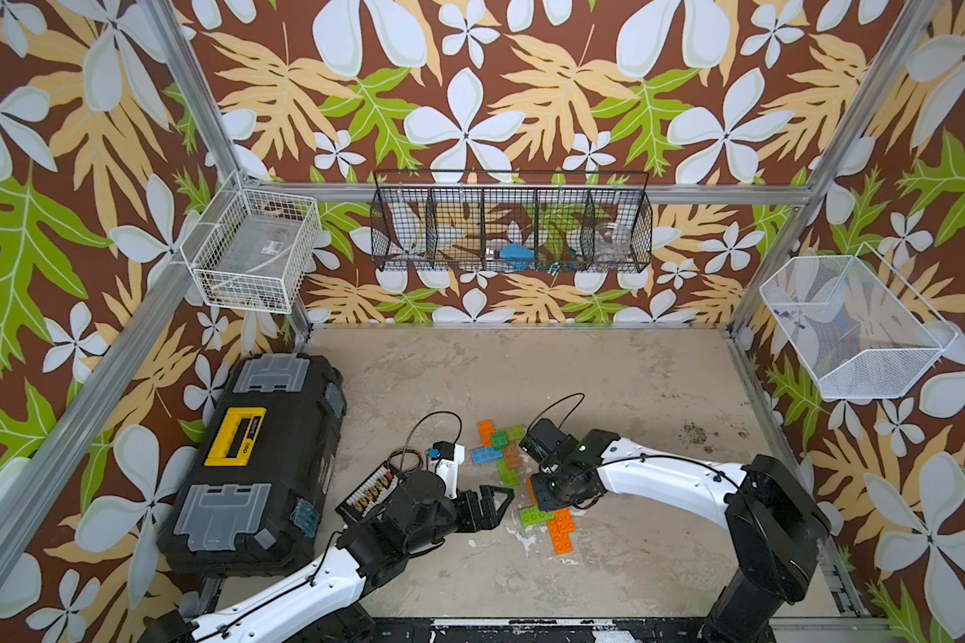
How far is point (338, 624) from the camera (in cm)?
64.4
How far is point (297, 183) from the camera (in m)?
0.954
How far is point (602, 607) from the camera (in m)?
0.803
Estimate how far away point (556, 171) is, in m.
0.934
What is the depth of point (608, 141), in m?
0.883
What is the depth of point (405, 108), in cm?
83.5
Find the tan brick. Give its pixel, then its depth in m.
(512, 462), 0.955 m
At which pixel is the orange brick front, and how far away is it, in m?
(486, 428), 1.011 m
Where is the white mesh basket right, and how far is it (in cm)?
(840, 316), 89.4 cm
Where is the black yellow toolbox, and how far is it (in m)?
(266, 458), 0.793 m
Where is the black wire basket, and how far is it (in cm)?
(575, 221), 99.3 cm
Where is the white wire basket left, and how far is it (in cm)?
(249, 250), 86.7 cm
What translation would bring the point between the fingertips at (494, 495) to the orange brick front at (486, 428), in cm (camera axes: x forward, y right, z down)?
21.3, -1.9, -9.2
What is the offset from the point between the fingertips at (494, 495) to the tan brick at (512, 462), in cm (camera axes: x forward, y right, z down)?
15.7, 3.7, -2.7
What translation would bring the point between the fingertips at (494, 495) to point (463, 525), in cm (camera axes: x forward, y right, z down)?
-8.6, -4.9, 2.3
